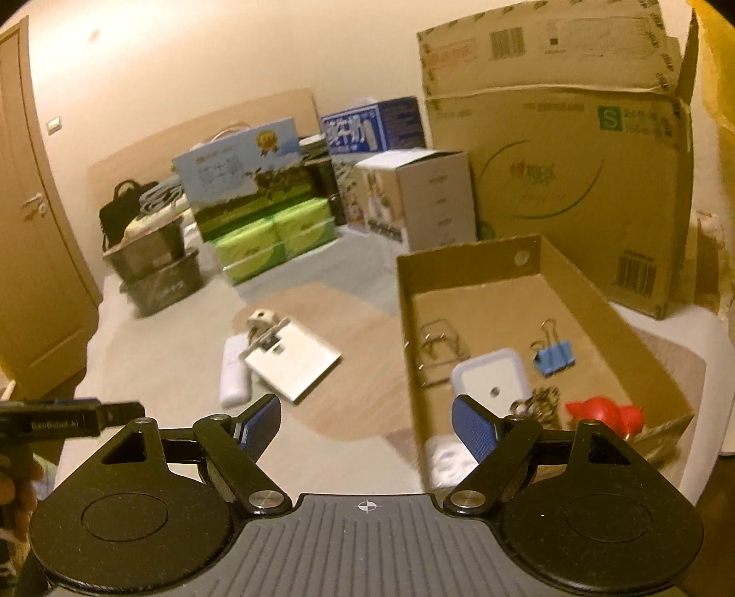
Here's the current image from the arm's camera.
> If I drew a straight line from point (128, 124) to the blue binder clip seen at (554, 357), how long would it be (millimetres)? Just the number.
1967
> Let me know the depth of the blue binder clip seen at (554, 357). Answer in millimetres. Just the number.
311
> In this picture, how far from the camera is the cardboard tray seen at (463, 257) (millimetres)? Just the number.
455
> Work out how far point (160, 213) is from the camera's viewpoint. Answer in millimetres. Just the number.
1110
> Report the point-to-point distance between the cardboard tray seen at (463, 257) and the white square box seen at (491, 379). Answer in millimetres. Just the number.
230
